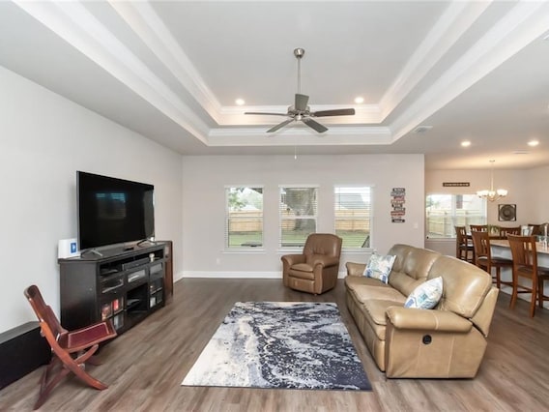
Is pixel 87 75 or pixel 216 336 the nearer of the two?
pixel 87 75

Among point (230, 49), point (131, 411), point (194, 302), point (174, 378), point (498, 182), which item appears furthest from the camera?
point (498, 182)

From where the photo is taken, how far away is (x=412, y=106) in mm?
4078

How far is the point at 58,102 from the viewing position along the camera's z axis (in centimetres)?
326

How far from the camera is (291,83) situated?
3914mm

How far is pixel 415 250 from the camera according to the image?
3722 mm

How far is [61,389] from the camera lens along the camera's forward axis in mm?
2455

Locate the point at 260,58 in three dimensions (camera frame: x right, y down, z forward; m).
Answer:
(-0.15, -1.70, 3.30)

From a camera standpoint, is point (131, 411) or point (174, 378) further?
point (174, 378)

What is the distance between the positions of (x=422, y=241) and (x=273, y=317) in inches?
155

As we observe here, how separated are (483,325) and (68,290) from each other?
4.06m

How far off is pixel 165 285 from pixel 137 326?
998 millimetres

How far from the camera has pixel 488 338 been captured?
10.7 feet

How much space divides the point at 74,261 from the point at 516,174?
11.1m

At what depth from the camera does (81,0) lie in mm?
2174

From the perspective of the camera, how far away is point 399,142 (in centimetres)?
513

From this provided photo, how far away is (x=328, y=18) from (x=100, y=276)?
3438 millimetres

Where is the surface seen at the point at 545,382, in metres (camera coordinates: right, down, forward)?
(2.37, 1.54, 2.39)

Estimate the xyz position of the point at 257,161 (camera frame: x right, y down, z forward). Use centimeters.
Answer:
(-36, -98, 637)

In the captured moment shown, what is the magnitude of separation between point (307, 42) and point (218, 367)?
3.34m

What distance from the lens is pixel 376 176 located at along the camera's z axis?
615cm

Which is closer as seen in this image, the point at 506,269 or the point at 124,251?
the point at 124,251

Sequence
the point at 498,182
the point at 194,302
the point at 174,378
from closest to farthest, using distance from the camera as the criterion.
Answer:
the point at 174,378 < the point at 194,302 < the point at 498,182
